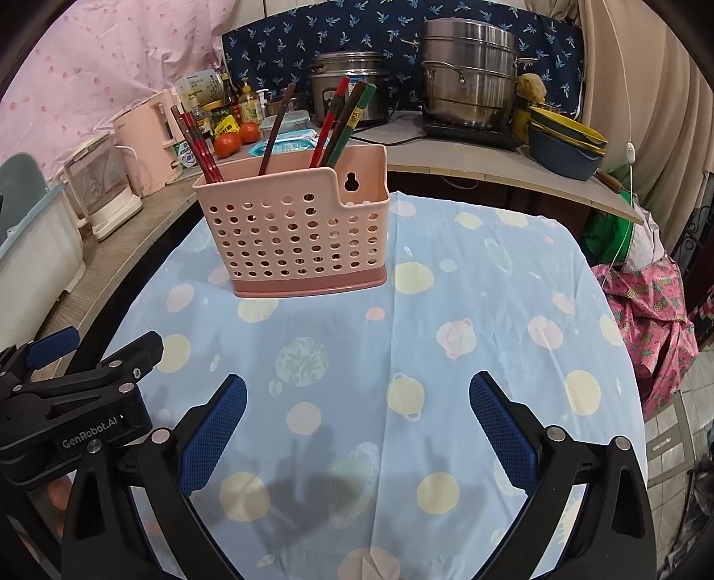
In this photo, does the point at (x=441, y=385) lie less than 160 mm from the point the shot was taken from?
no
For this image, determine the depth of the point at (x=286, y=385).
234 mm
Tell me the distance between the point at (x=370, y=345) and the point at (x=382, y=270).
92 mm
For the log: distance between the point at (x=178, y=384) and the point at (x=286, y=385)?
122 mm
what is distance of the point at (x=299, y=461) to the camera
189 mm
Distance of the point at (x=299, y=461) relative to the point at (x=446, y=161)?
584 mm
